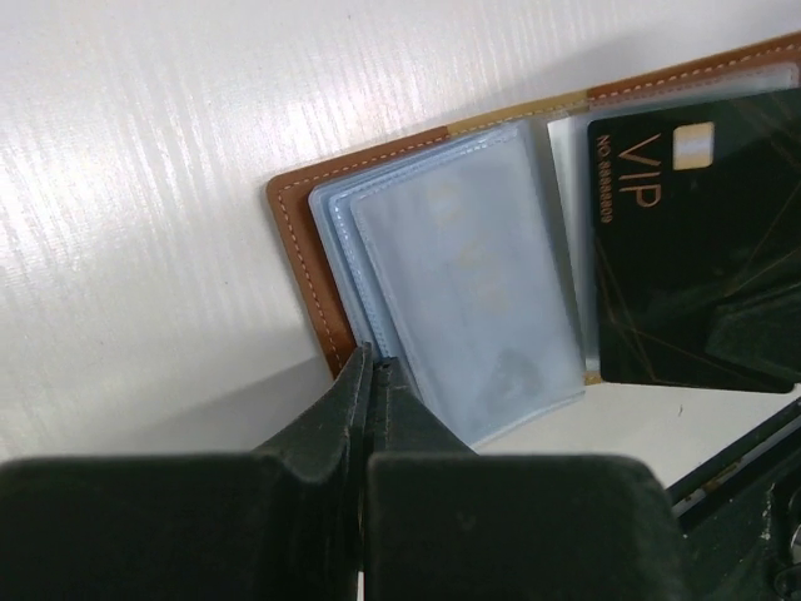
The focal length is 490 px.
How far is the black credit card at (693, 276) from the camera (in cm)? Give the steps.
Actual size ≈ 8.1 cm
Endpoints: (693, 104), (693, 386)
Size in pixels = 386 − 104 = 282 px
Depth = focal length × actual size / size in pixels = 490 × 8.1 / 282 = 14.1 cm
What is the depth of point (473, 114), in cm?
16.3
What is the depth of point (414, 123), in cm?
15.4
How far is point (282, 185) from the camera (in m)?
0.14
